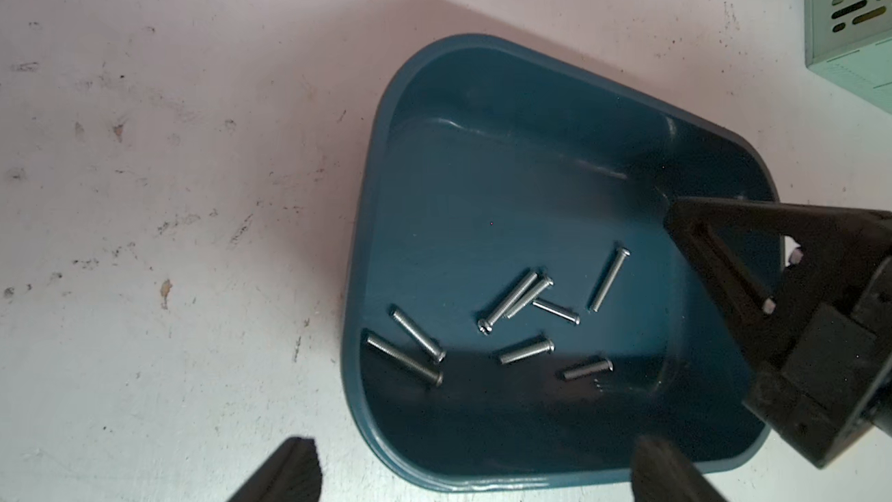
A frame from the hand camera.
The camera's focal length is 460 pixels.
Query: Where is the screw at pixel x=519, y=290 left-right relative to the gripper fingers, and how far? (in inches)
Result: right: 1.0 inches
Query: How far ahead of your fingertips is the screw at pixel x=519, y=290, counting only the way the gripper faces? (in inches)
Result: 5.7 inches
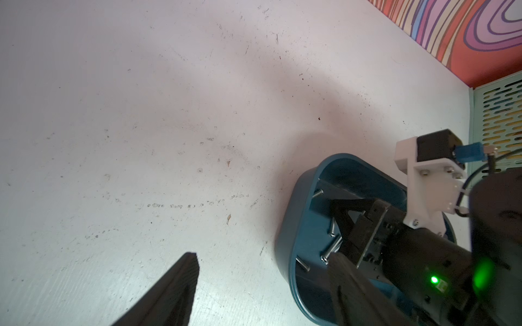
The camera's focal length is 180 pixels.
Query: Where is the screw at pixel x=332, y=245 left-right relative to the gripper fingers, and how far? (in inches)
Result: right: 3.9 inches
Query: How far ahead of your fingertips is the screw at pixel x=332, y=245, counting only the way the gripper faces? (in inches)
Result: 4.6 inches
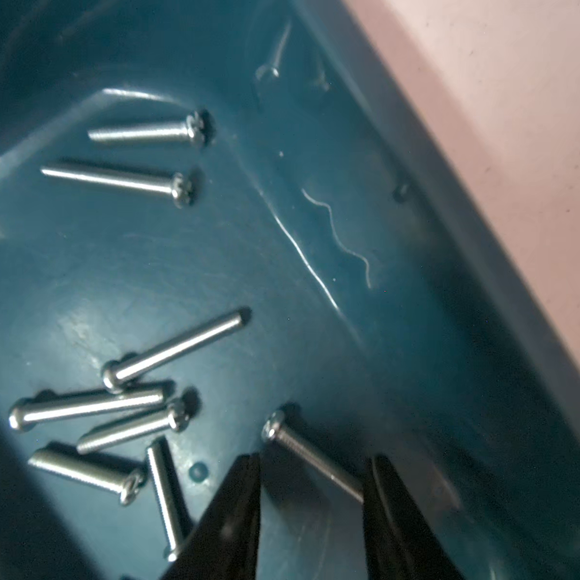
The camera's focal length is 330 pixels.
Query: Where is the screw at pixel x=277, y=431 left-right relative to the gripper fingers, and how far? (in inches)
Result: left: 0.6 inches
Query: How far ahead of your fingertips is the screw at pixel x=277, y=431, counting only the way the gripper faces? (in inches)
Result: 0.4 inches
